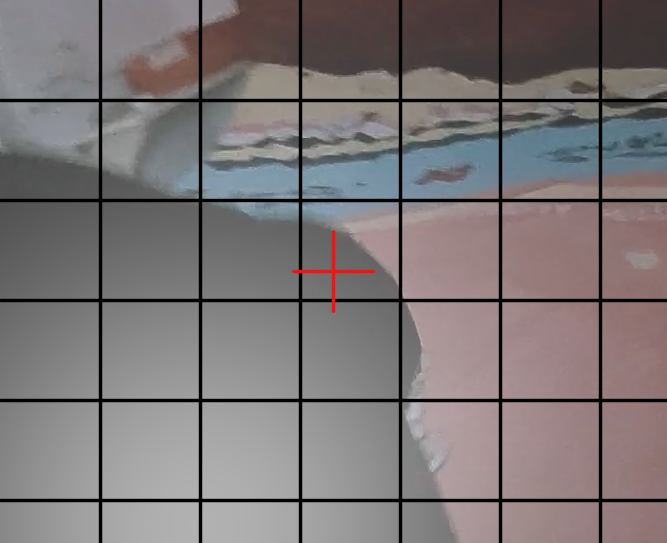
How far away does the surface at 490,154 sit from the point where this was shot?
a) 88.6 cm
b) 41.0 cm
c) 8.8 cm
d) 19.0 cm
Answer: a
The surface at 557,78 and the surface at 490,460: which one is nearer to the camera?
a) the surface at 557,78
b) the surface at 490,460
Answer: b
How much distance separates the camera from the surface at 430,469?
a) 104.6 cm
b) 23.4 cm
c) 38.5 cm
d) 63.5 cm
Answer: c
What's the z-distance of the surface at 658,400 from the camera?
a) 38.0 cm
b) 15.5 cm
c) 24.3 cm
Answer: a
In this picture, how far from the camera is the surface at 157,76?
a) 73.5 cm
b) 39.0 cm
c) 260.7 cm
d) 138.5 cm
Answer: d
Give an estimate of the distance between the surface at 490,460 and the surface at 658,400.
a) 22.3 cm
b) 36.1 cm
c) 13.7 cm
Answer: c
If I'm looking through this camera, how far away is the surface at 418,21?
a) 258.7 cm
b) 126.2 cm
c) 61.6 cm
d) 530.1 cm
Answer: b
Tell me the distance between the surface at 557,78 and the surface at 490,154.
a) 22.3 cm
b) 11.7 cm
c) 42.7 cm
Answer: c
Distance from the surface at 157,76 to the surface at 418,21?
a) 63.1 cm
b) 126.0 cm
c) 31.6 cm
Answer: a
